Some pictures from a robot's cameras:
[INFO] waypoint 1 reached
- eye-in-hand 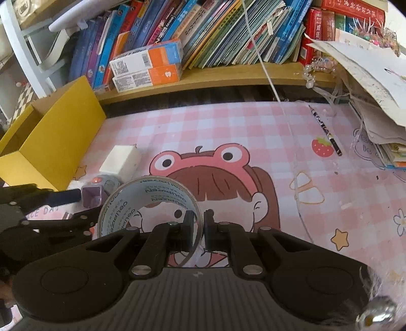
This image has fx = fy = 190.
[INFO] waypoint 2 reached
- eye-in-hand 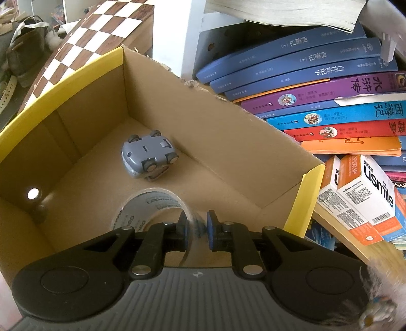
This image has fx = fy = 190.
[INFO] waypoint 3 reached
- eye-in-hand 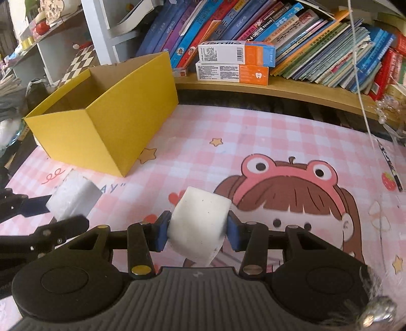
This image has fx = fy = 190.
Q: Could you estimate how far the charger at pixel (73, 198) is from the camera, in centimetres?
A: 14.0 cm from the camera.
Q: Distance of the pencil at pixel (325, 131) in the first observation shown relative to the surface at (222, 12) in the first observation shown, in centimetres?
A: Around 28.9 cm, point to point.
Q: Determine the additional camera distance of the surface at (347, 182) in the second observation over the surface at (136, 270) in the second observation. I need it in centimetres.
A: by 10.1 cm
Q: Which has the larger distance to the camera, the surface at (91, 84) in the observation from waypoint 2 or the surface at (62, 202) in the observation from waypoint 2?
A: The surface at (62, 202) in the observation from waypoint 2 is further.
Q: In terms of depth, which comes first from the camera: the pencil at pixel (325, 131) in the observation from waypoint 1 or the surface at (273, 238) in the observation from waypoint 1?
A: That's the surface at (273, 238) in the observation from waypoint 1.
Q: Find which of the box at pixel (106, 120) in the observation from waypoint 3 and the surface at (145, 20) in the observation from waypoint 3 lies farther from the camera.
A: the surface at (145, 20) in the observation from waypoint 3
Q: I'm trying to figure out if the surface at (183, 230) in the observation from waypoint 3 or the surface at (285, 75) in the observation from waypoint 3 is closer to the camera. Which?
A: The surface at (183, 230) in the observation from waypoint 3.
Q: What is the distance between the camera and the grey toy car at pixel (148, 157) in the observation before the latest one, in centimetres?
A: Approximately 18.5 cm.
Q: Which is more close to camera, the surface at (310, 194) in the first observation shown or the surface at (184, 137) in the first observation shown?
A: I'd say the surface at (310, 194) in the first observation shown.
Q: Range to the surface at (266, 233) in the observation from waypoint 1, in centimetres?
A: Approximately 8.0 cm.
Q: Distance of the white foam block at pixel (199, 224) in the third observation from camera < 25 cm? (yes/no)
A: yes
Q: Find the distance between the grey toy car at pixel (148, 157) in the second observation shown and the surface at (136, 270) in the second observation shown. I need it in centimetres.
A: approx 14.3 cm
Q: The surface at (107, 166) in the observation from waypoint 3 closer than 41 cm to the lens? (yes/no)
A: yes
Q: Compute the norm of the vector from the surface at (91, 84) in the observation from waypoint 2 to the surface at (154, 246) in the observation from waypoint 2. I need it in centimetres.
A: Close to 17.9 cm.
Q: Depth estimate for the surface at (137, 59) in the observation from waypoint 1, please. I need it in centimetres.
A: 30.8 cm, roughly.
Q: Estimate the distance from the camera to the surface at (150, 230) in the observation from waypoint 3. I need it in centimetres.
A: Maybe 9.8 cm.
